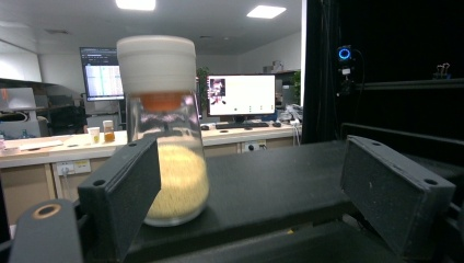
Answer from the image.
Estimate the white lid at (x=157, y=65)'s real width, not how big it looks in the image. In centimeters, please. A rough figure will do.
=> 4 centimeters
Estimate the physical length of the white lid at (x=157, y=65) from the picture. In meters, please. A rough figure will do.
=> 0.05 meters
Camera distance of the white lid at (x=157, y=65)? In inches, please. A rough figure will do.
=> 6 inches
